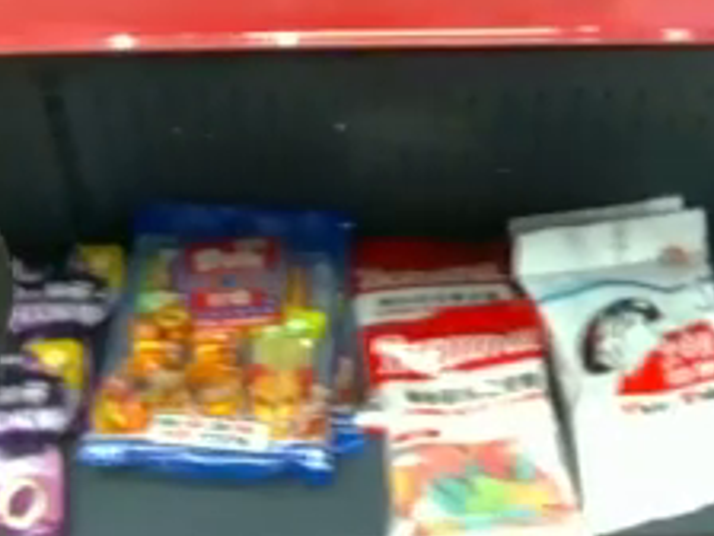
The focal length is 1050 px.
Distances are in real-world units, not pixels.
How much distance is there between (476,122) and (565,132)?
67mm

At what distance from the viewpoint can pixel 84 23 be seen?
0.353 metres

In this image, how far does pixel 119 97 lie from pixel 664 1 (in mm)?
465

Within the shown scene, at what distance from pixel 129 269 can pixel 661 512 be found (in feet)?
1.306

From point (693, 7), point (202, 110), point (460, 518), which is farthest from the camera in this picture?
point (202, 110)

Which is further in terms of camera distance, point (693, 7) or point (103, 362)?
point (103, 362)

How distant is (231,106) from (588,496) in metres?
0.360

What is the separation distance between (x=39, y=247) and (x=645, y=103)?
0.469m

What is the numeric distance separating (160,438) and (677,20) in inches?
16.43

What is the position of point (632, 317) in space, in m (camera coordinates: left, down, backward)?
(-0.185, 0.035, -0.701)

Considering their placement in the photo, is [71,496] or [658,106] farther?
[658,106]

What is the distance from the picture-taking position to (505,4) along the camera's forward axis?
0.355 m

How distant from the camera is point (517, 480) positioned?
25.45 inches

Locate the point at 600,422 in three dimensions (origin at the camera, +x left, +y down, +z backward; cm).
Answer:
(-15.6, 10.0, -66.5)

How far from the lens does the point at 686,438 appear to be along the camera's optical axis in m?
0.661

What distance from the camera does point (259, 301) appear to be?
0.727 metres

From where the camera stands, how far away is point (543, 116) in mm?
759

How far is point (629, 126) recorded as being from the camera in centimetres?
76.9

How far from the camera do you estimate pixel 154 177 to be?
0.783 meters

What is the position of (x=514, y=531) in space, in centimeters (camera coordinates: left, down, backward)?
(-9.6, 16.2, -63.1)

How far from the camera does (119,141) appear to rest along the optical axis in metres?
0.759

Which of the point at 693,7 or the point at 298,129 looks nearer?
the point at 693,7

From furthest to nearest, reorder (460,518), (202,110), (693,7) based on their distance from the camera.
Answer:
(202,110) → (460,518) → (693,7)
